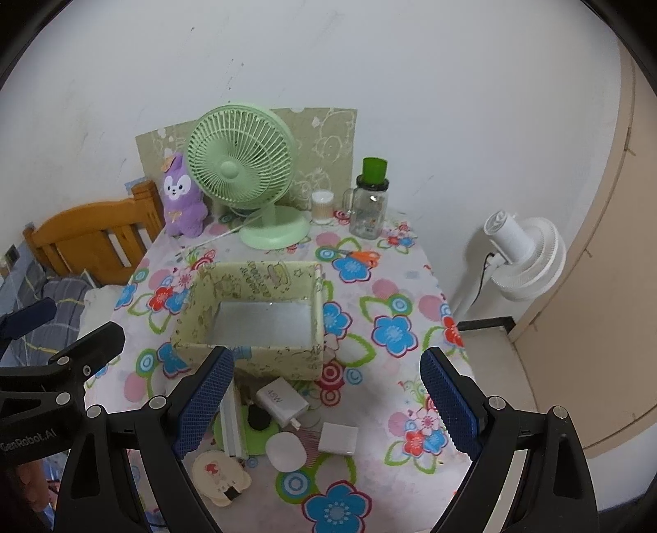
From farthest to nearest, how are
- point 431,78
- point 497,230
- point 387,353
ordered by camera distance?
1. point 497,230
2. point 431,78
3. point 387,353

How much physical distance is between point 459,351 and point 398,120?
1.756 feet

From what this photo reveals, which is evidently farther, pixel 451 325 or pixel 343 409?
pixel 451 325

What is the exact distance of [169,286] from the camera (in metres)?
0.470

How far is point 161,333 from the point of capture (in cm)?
38.8

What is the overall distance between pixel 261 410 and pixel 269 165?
0.372 metres

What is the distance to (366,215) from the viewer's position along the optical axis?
541mm

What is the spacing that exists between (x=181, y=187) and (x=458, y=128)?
0.728 metres

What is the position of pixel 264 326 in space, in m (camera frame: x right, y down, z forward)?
(-0.103, 0.075, 0.407)

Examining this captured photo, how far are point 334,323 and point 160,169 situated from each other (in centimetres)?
62.9

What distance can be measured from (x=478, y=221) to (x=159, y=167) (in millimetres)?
1005

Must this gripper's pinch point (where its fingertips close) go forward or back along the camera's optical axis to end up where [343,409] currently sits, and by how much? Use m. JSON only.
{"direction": "forward", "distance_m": 0.190}

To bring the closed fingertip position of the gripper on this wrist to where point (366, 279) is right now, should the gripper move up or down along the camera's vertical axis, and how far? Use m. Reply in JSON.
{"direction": "up", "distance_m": 0.039}

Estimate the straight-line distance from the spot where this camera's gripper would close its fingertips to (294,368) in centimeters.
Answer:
20.2

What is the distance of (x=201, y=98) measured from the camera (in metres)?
0.433

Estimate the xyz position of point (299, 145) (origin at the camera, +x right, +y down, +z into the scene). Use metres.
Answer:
(-0.067, -0.334, 0.557)

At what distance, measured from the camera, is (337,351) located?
385 millimetres

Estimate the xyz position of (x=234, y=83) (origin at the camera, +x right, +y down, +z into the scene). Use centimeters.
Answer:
(-21.2, -45.5, 42.1)

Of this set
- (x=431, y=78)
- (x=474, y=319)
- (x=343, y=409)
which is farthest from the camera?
(x=474, y=319)

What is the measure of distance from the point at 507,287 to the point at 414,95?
1.920ft

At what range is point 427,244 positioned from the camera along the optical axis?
2.602 ft

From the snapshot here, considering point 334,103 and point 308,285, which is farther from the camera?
point 334,103

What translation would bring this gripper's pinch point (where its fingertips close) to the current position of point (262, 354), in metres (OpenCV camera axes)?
(-0.077, 0.049, 0.152)

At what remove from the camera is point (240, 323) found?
16.06 inches

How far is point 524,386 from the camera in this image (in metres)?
0.978

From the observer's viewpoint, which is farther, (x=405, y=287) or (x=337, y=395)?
(x=405, y=287)

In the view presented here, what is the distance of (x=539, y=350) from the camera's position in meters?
0.944
